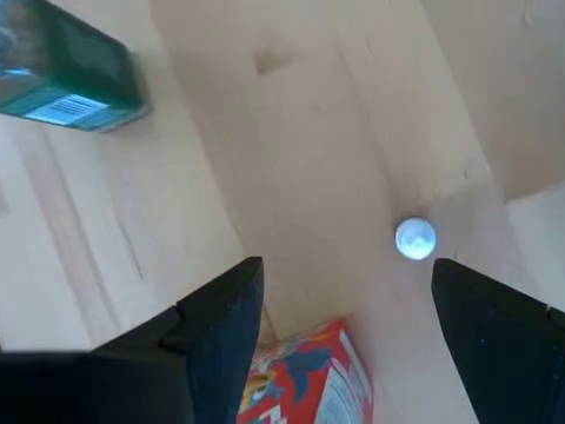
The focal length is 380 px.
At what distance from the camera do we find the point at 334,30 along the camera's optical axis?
205 millimetres

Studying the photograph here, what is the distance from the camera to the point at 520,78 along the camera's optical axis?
0.597 feet

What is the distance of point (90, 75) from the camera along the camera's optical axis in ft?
0.612

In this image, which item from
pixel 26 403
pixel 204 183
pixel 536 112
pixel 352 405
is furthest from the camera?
pixel 204 183

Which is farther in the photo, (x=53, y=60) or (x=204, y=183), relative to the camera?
(x=204, y=183)

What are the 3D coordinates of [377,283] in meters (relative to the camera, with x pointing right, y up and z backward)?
(0.052, -0.039, -0.205)

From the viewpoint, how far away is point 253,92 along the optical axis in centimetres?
21.8

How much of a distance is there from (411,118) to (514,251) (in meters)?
0.087

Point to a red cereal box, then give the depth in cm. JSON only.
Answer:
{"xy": [307, 371], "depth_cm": 15.5}

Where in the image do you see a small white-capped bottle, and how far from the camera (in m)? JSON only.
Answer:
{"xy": [414, 239], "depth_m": 0.164}

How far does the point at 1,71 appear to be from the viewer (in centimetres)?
15.3

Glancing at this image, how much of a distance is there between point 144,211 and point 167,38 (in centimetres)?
10.4

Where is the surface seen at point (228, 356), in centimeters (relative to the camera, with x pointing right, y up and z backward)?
(-1.0, -2.9, -7.8)

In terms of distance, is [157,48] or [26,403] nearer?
[26,403]

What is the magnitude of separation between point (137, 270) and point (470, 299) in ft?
0.683

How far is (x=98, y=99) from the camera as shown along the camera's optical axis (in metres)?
0.196

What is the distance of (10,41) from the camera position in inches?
5.95

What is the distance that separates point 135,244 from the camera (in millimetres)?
243
